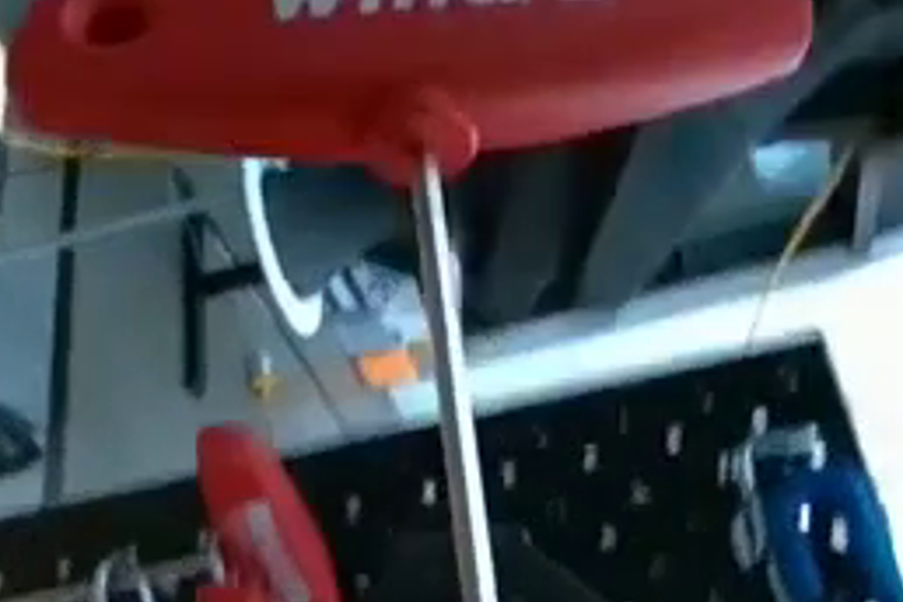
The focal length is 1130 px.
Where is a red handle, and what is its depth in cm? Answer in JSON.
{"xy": [379, 43], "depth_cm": 10.1}
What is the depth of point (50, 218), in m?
2.632
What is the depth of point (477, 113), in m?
0.101
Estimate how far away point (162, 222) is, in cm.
339.4
